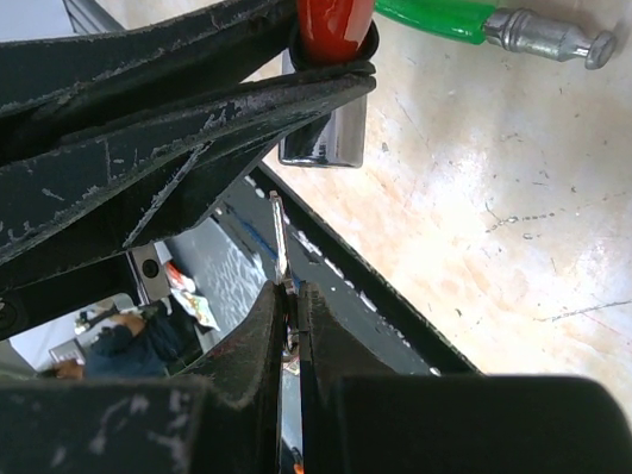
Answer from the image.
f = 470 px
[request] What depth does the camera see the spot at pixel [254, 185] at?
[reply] 0.366 m.
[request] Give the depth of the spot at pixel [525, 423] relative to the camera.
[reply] 0.033 m.
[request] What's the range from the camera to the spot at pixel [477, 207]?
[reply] 0.181 m.
